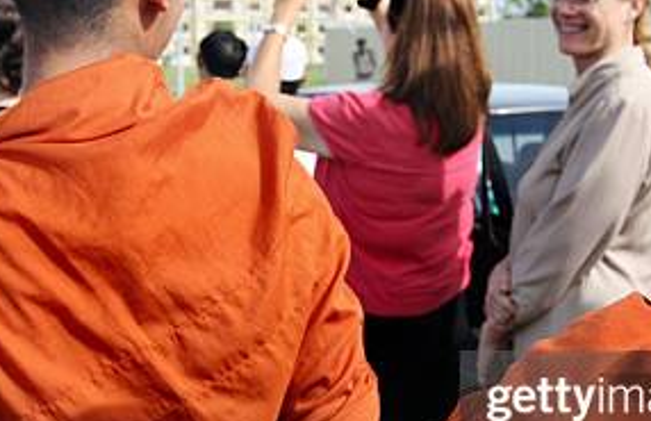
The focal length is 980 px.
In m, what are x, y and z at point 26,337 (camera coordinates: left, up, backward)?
(0.36, -0.15, -1.18)

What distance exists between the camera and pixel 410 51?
9.94ft

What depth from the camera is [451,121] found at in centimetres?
307

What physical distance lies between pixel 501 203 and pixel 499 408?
335 cm

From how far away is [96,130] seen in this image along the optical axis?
1.24m

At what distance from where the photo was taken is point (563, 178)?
99.0 inches

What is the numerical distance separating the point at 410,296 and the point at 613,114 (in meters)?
1.12

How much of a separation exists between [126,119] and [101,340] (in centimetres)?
28

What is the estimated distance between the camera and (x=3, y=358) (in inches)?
45.9

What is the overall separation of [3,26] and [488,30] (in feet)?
76.3

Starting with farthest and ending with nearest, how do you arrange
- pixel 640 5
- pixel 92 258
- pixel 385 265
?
pixel 385 265
pixel 640 5
pixel 92 258

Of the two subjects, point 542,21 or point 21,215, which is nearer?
point 21,215

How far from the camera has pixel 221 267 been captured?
122 cm

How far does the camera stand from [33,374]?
1.16 m

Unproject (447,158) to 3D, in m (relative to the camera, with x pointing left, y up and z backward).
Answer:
(-0.39, 0.17, -3.15)

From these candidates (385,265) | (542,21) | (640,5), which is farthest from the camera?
(542,21)

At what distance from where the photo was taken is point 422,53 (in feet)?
9.90

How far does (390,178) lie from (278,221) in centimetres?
192

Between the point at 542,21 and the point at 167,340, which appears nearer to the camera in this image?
the point at 167,340

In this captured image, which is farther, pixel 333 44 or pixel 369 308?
pixel 333 44

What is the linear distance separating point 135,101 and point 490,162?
305 cm

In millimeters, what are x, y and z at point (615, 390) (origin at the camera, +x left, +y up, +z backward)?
(-227, -141, -756)

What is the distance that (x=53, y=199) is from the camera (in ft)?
3.95
